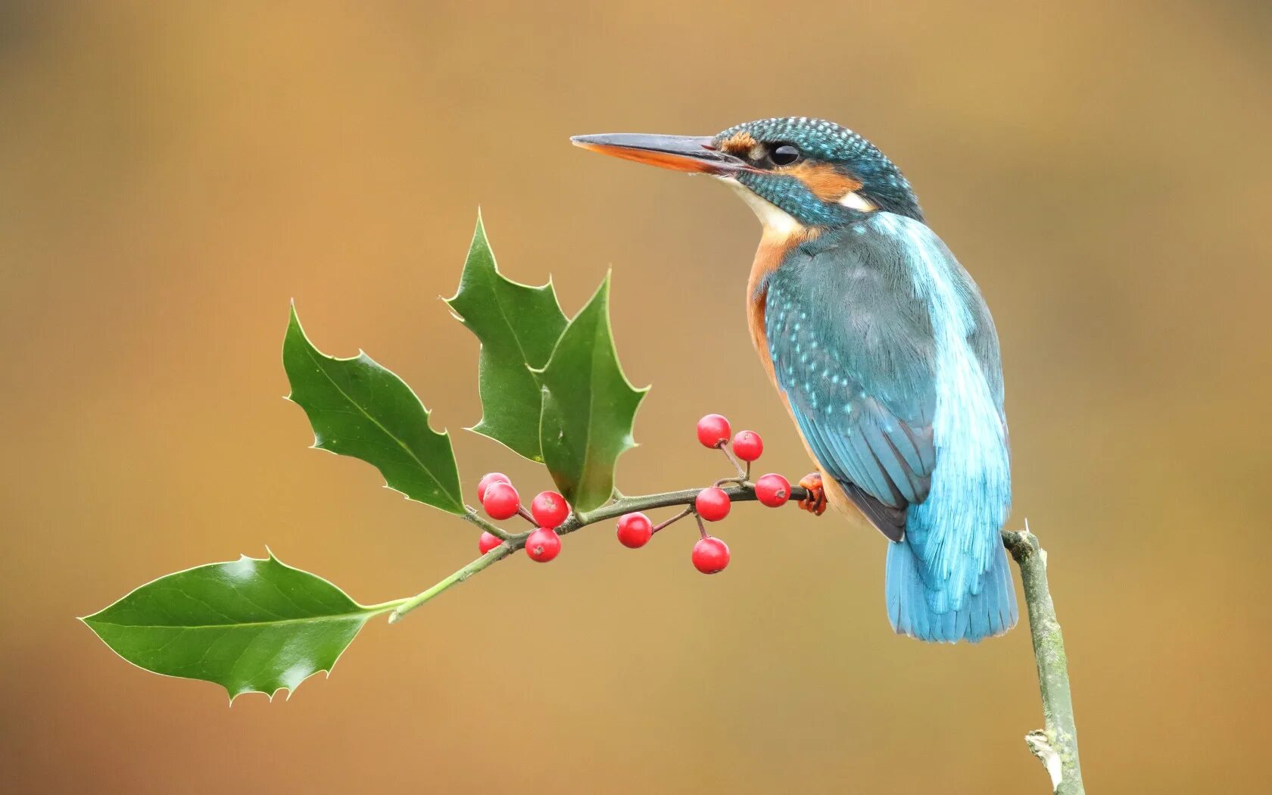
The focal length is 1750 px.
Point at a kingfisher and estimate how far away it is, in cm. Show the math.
Pixel: (873, 360)
Endpoints: (762, 120), (999, 631)
Apparent size = √((999 − 762)² + (631 − 120)²) = 563 px
True size ≈ 14.3 cm
Depth = focal length × true size / apparent size = 1750 × 14.3 / 563 = 44.4 cm
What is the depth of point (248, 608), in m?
0.317
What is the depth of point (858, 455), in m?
0.430
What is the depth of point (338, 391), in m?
0.325
